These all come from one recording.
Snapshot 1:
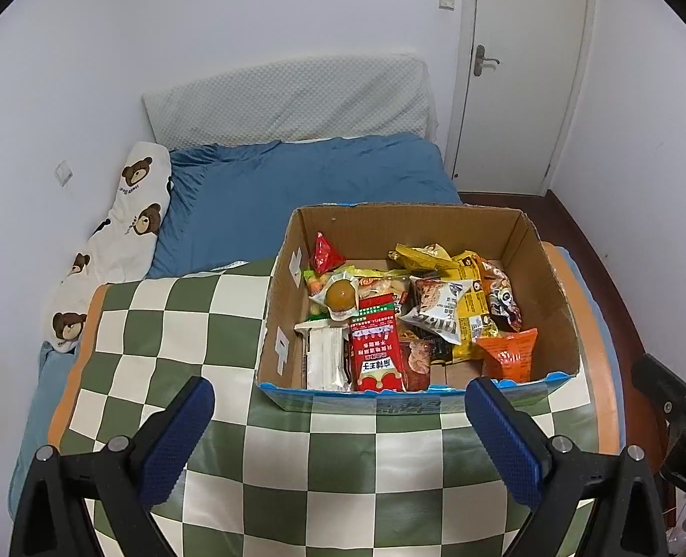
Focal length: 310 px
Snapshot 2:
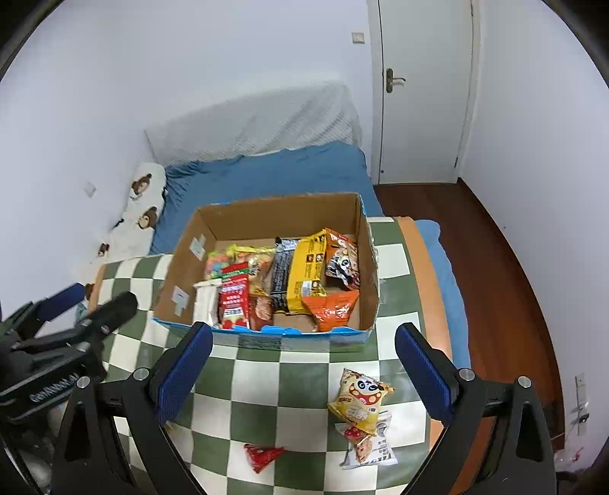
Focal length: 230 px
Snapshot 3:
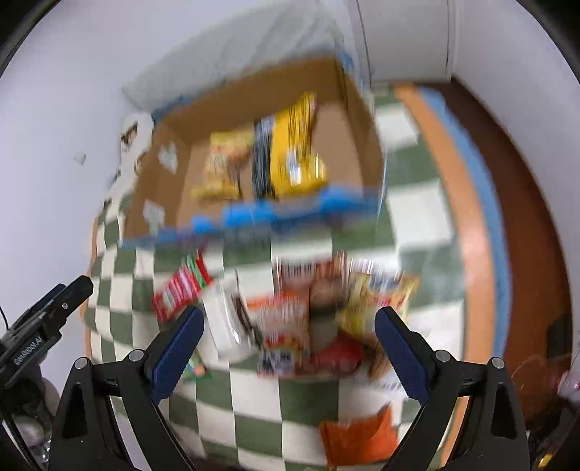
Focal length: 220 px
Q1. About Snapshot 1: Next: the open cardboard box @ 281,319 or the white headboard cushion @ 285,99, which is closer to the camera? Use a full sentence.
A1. Of the open cardboard box @ 281,319 and the white headboard cushion @ 285,99, the shallower in depth is the open cardboard box.

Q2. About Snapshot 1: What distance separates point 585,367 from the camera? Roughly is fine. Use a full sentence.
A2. Seen from the camera, point 585,367 lies at a depth of 32 centimetres.

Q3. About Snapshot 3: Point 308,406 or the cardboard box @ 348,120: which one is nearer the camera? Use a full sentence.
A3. Between the cardboard box @ 348,120 and point 308,406, the nearer to the camera turns out to be point 308,406.

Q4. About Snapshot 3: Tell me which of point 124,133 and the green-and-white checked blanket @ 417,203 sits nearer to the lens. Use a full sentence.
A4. Of the green-and-white checked blanket @ 417,203 and point 124,133, the one nearer the lens is the green-and-white checked blanket @ 417,203.

